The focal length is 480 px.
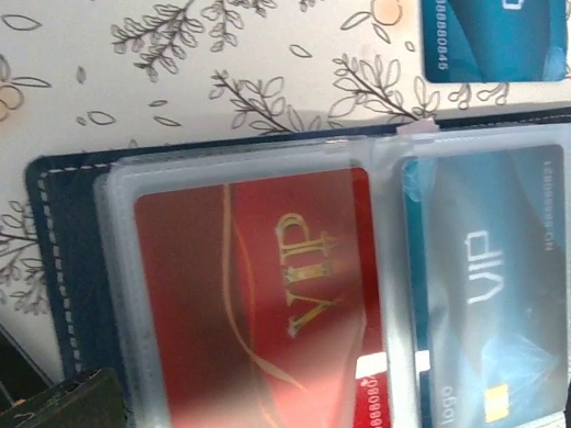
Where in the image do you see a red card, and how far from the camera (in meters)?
(255, 313), 0.111 meters

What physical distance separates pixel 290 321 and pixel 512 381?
0.248ft

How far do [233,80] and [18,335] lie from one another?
2.98 inches

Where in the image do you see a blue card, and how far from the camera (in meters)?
[490,290], 0.131 meters

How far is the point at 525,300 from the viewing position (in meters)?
0.134

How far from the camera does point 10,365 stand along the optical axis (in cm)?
10.9

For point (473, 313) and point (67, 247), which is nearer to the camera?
point (67, 247)

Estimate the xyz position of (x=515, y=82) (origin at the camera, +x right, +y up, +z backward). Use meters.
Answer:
(0.071, 0.040, -0.140)

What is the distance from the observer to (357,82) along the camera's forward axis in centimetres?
12.6

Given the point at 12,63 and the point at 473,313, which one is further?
the point at 473,313

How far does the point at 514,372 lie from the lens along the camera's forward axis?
0.136m

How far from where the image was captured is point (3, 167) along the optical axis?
0.107 meters

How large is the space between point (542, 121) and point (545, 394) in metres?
0.087

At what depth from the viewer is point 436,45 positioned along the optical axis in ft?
0.428

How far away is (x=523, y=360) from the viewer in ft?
0.448

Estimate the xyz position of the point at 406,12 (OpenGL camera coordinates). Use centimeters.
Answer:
(3.3, 5.5, -12.8)

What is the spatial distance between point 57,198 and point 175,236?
28mm

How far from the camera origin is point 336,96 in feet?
0.410
